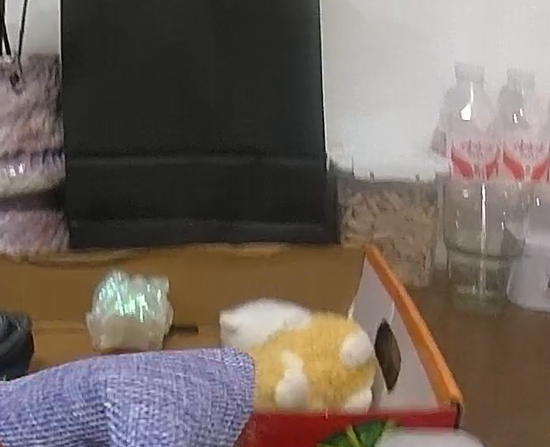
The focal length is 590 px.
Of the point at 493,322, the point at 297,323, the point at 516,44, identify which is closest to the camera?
the point at 297,323

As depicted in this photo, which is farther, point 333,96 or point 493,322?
point 333,96

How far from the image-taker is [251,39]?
519mm

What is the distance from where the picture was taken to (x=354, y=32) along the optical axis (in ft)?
2.03

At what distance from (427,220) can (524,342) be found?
151mm

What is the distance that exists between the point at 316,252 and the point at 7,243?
0.34 m

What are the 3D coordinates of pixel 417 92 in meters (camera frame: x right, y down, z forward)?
(0.160, -0.149, 0.631)

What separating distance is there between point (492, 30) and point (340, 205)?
0.919 feet

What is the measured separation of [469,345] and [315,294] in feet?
0.44

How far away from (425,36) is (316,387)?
45.3 centimetres

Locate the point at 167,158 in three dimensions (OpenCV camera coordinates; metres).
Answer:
(-0.100, -0.063, 0.554)

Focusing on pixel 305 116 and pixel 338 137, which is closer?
pixel 305 116

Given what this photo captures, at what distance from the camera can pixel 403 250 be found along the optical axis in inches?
22.17

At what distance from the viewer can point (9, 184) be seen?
554mm

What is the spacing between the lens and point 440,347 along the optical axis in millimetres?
447

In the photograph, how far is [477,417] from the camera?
349mm

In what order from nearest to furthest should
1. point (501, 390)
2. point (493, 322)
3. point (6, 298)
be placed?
point (501, 390) → point (6, 298) → point (493, 322)

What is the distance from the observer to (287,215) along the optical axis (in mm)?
554

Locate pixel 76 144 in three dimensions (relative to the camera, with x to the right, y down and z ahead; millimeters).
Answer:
(-191, -82, 555)

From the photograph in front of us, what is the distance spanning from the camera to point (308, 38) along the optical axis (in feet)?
1.67

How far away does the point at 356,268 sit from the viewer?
451mm

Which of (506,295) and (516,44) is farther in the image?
(516,44)

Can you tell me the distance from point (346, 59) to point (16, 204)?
385 millimetres
